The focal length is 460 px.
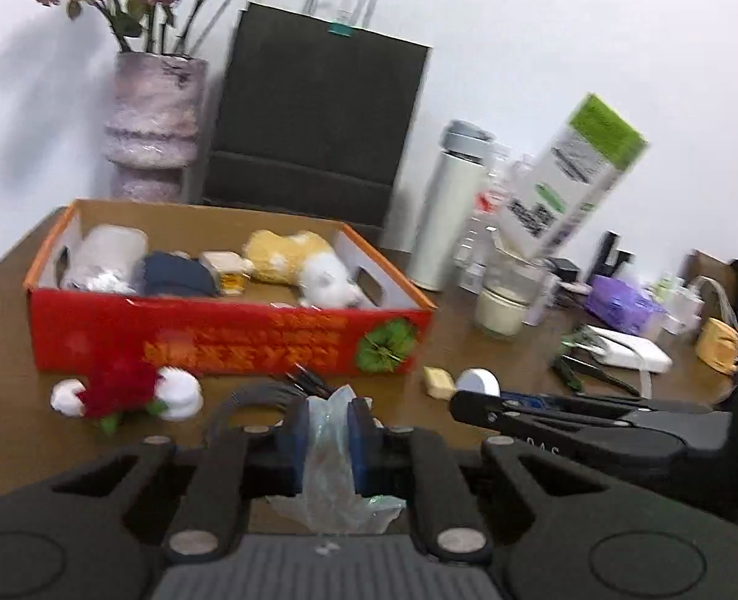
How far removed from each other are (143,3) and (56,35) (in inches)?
8.28

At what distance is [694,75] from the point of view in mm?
788

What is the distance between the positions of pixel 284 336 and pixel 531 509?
0.286 m

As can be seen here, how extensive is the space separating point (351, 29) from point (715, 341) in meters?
0.856

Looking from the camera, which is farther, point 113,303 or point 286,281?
point 286,281

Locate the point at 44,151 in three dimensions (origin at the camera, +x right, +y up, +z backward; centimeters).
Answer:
(-49.3, 22.9, -54.7)

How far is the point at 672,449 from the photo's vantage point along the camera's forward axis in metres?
0.146

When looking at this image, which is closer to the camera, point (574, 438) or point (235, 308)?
point (574, 438)

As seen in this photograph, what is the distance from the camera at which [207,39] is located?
0.550 meters

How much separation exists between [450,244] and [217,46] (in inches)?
17.24

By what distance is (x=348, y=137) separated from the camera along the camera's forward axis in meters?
0.569

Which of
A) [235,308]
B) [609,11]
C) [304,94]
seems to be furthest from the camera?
[609,11]

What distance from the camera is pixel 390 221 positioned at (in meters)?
0.757

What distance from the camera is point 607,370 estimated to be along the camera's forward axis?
560mm

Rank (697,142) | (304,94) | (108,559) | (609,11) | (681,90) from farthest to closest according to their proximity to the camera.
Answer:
(697,142) > (681,90) > (609,11) > (304,94) > (108,559)

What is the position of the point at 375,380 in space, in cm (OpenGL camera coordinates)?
(0.6, -7.0, -39.8)

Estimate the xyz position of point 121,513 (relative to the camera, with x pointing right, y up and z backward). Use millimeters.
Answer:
(-39, -34, -59)

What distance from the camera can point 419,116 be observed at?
2.277ft

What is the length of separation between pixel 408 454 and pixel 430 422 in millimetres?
282

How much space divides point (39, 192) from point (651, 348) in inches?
39.02

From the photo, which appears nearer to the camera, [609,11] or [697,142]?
[609,11]

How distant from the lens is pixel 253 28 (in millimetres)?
481

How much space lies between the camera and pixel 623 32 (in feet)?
2.304
